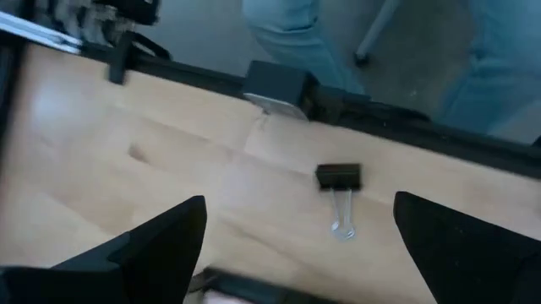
How far left or right should I steer the arm to line up with the black binder clip at pixel (339, 176)? Use a full sentence.
Answer:
Lining my fingers up with the black binder clip at pixel (339, 176) takes a sideways move of 0.039 metres right.
How much more must the gripper move forward for its fingers to be level with the black binder clip at pixel (339, 176)? Use a full sentence.
Answer:
Along where the gripper points, the separation between its tips and the black binder clip at pixel (339, 176) is 0.089 metres.
